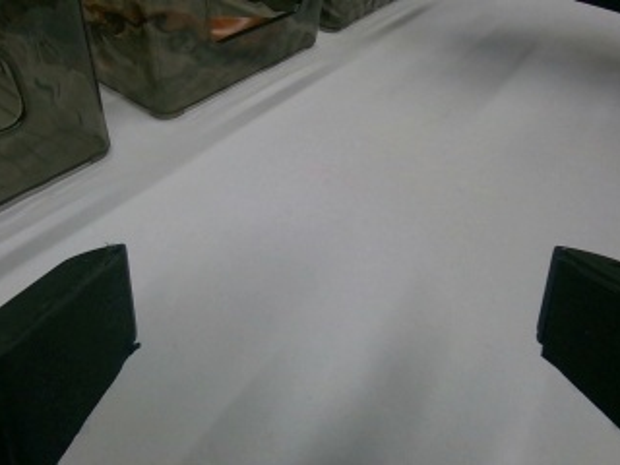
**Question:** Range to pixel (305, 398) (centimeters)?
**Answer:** 13.7 centimeters from the camera.

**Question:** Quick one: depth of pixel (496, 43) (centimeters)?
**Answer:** Looks like 36.8 centimeters.

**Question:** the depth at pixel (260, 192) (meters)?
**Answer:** Looks like 0.200 meters.

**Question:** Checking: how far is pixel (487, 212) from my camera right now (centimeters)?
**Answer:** Roughly 21.5 centimeters.

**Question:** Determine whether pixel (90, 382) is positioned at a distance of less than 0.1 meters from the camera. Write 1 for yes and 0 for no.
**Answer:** 1

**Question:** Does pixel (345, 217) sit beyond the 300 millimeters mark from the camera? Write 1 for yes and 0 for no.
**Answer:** 0

